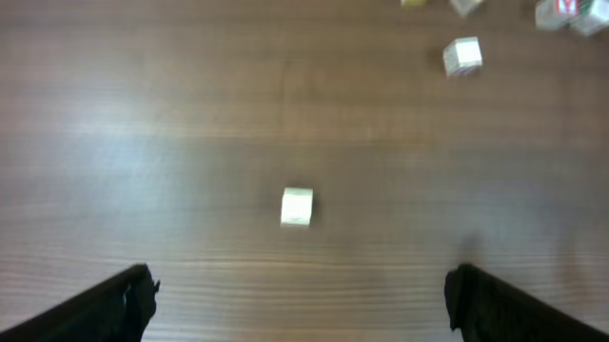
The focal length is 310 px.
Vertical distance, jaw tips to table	26.0 centimetres
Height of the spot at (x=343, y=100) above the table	0.0 centimetres
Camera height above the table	35.9 centimetres
